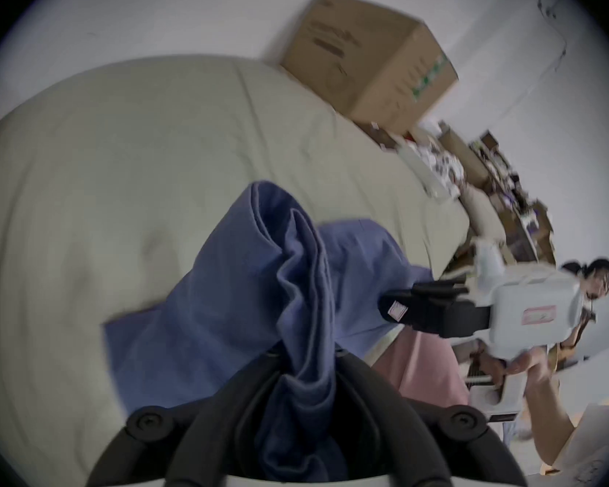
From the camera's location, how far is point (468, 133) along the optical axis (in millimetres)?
1794

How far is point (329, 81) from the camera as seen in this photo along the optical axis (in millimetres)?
665

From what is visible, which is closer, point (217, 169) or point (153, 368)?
point (153, 368)

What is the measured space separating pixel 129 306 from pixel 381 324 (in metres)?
0.284

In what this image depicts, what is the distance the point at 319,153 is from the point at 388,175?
0.237 meters

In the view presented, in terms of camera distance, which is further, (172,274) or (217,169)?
(217,169)

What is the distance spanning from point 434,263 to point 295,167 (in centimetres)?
37.9

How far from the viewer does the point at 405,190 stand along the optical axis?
55.1cm

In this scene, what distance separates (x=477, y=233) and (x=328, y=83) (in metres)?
1.141

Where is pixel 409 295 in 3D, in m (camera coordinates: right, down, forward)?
(0.115, 0.056, 0.205)

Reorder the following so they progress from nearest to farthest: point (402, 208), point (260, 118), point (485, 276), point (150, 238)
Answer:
point (485, 276), point (150, 238), point (260, 118), point (402, 208)

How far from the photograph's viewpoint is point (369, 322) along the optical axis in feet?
0.753

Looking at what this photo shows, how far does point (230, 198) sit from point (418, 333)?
1.168 ft

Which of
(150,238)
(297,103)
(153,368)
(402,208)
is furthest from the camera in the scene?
(297,103)

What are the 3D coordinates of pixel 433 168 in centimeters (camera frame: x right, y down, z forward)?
(48.4, -29.0, 65.9)

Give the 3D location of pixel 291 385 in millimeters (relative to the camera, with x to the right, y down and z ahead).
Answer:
(-5, 56, 69)

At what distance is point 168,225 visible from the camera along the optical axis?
0.684ft

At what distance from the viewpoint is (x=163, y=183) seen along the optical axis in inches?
9.05

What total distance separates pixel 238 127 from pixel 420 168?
2.110 feet

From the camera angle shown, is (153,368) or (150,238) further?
(150,238)

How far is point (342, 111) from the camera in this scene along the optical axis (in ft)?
2.202

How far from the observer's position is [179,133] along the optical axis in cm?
28.5

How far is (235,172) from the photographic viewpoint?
0.293 meters
